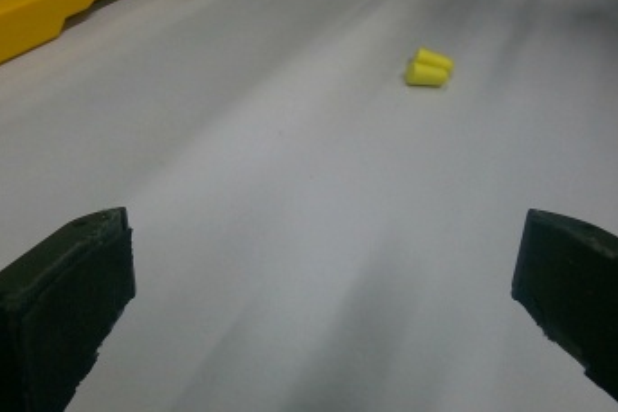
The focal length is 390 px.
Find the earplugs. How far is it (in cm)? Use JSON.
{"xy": [431, 67], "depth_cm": 22.9}
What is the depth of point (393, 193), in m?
0.18
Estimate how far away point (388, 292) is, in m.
0.15
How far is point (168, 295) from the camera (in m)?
0.14
